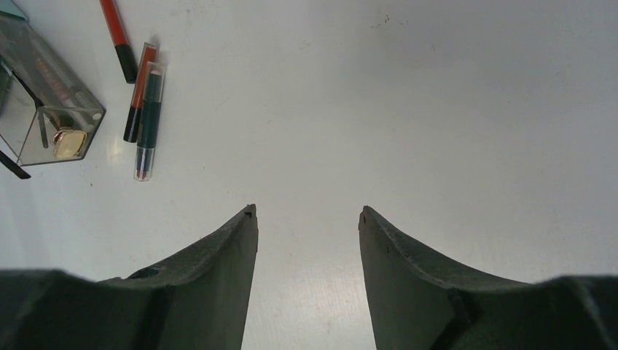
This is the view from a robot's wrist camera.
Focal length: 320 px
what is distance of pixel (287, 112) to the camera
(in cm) 26.7
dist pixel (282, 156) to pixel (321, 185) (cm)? 4.4
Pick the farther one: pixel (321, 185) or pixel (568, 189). pixel (321, 185)
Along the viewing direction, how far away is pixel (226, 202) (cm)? 30.5
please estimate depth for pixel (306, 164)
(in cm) 26.6
